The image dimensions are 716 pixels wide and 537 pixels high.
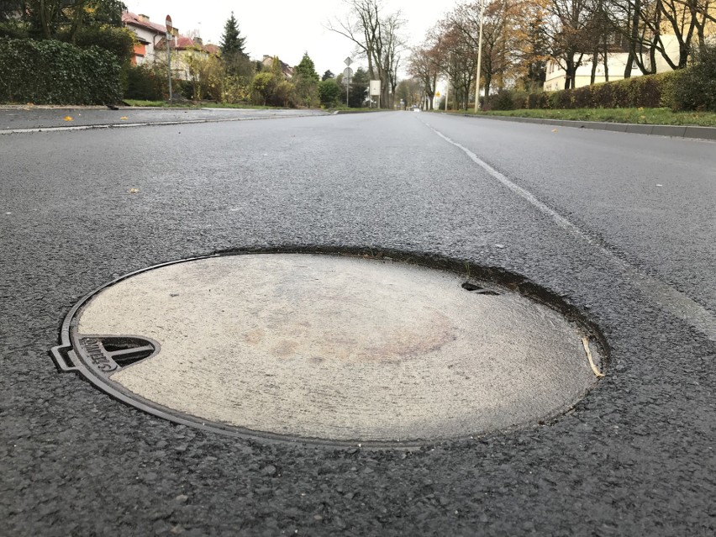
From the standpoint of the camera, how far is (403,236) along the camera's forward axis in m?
2.89

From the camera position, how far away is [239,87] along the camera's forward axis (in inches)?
1334

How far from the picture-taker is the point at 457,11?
1914 inches

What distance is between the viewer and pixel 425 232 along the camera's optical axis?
301 cm

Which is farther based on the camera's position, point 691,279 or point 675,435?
point 691,279

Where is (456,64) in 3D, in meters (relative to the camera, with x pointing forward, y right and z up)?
(58.94, 10.46, 21.64)

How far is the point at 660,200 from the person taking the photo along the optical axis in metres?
4.14

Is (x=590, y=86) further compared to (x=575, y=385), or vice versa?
(x=590, y=86)

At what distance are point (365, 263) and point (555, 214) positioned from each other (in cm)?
170

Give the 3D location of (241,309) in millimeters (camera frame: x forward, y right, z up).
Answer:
(1821, -381, -135)

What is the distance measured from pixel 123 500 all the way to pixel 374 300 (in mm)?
1129

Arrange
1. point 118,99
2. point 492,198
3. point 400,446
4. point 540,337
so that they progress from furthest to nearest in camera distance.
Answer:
1. point 118,99
2. point 492,198
3. point 540,337
4. point 400,446

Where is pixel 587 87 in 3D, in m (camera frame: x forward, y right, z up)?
(25.28, 10.41, 8.21)

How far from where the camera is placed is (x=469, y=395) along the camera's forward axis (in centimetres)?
136

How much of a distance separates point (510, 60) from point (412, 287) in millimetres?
49461

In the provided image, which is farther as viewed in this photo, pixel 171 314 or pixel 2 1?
pixel 2 1

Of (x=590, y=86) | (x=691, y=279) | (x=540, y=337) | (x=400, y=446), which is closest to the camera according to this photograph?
(x=400, y=446)

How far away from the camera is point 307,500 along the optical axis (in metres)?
1.01

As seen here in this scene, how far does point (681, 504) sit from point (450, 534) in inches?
17.2

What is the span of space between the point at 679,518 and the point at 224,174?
4551 mm

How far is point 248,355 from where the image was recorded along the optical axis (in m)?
1.51

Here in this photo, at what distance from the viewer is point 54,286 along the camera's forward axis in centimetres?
202

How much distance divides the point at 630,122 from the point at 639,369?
15.0m
